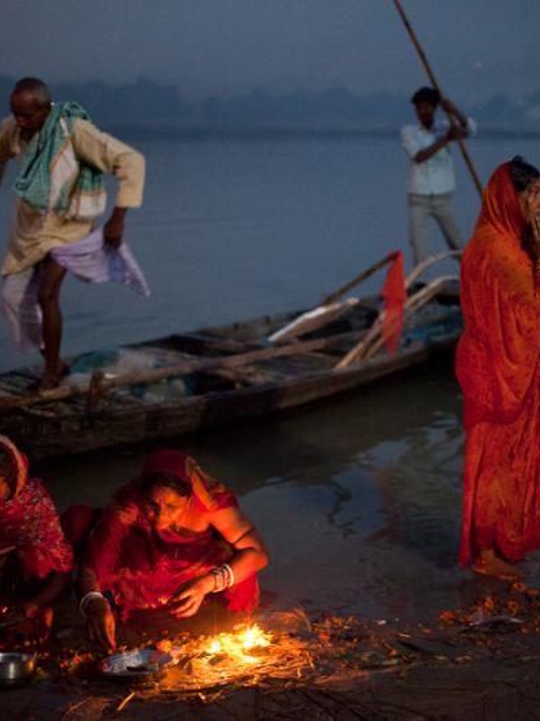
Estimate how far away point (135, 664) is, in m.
3.350
